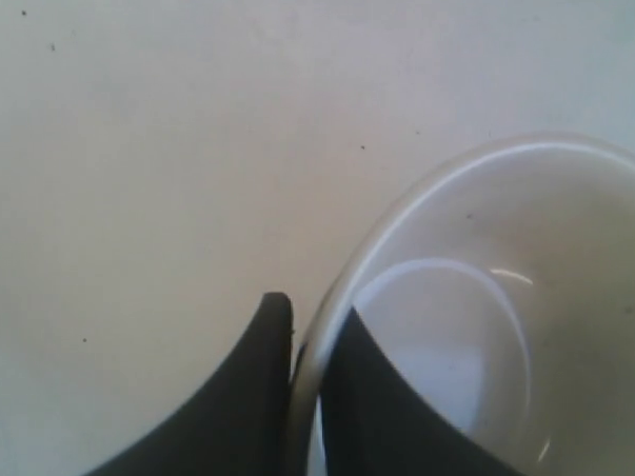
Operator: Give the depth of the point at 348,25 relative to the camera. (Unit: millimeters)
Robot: The camera is 163 mm from the point at 348,25.
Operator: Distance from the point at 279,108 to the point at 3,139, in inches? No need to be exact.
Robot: Roughly 3 in in a straight line.
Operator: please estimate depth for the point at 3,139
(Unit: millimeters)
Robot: Somewhere near 160 mm.
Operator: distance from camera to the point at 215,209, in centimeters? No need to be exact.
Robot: I'd estimate 17 cm.
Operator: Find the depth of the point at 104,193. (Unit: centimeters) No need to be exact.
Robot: 16 cm, roughly.
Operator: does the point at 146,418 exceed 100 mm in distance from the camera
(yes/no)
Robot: Yes.
